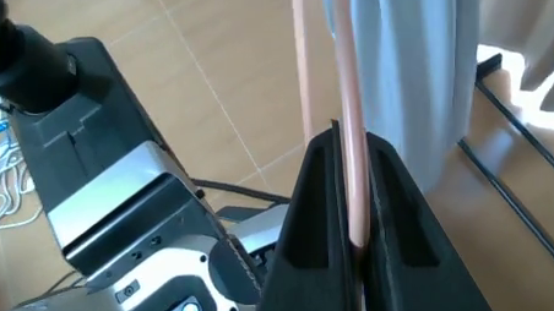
Between the spot at pixel x=212, y=277 and the spot at pixel x=72, y=109, the object deeper in the scene is the spot at pixel x=72, y=109.
The camera sees the spot at pixel x=185, y=266 at a depth of 39.6 centimetres.
In camera coordinates, the spot at pixel x=239, y=38 has a depth of 142.5 centimetres.
distance from the spot at pixel x=239, y=38 to the spot at pixel x=212, y=277 is roughly 116.8 centimetres
The range from the camera to the spot at pixel x=493, y=190 is 94.8 centimetres.
By my estimate, the spot at pixel x=264, y=42 is 138.8 centimetres from the camera.
